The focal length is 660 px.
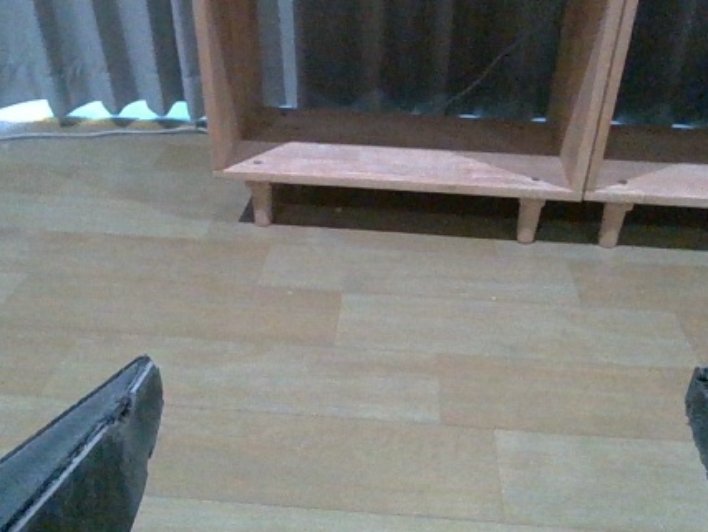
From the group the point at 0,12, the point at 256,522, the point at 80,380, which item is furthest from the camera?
the point at 0,12

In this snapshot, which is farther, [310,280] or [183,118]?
[183,118]

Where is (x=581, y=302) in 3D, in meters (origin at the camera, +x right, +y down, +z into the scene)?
(0.350, 0.056, 1.016)

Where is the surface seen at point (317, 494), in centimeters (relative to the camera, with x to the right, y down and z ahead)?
(-3.9, 24.9, 72.6)

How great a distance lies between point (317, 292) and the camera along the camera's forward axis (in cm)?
103.0

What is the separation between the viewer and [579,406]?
836mm

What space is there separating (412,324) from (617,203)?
1.356 ft

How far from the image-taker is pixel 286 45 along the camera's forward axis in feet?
4.059

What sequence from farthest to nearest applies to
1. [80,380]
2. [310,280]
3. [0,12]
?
1. [0,12]
2. [310,280]
3. [80,380]

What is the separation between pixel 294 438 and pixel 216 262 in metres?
0.399

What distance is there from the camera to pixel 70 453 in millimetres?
79

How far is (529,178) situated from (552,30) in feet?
0.975

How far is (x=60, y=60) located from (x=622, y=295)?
1183 millimetres

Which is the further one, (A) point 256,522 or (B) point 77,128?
(B) point 77,128

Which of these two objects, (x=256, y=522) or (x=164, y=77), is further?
(x=164, y=77)

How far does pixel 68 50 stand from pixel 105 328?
70.8cm

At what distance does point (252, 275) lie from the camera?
106.5cm

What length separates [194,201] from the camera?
125.8 cm

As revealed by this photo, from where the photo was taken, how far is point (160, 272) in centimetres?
107.0

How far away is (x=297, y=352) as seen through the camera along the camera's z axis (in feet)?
3.014

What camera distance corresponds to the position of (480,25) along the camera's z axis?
3.872ft

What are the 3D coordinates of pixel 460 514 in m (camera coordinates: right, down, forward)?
(0.113, 0.264, 0.706)
